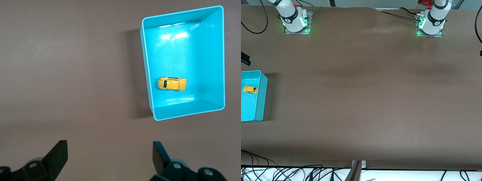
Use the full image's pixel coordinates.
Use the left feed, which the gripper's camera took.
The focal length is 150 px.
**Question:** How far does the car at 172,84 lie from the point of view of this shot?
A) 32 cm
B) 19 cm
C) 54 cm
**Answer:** C

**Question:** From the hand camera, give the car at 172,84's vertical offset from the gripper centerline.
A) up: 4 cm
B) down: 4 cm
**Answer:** A

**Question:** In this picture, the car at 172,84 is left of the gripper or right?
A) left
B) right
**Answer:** B

